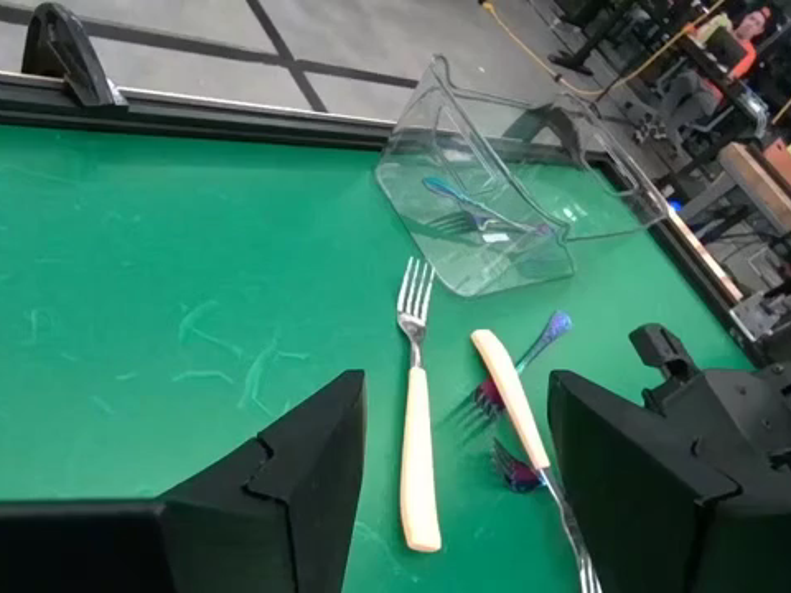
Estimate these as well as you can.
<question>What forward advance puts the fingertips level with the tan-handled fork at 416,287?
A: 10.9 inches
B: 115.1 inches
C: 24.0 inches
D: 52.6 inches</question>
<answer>A</answer>
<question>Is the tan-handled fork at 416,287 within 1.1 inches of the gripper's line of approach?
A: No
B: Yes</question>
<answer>A</answer>
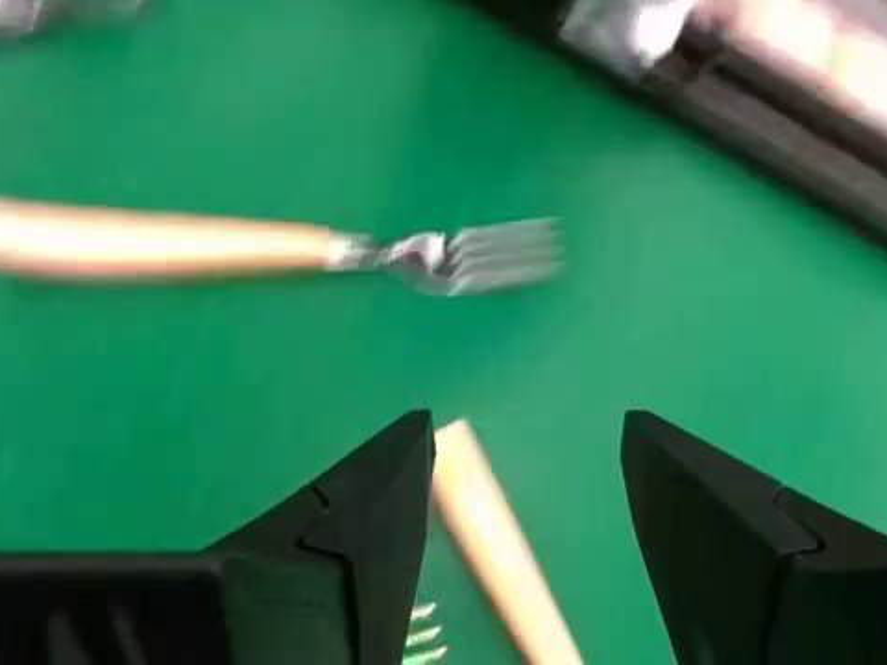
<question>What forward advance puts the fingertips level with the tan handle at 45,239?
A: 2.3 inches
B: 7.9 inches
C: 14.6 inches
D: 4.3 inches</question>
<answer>D</answer>
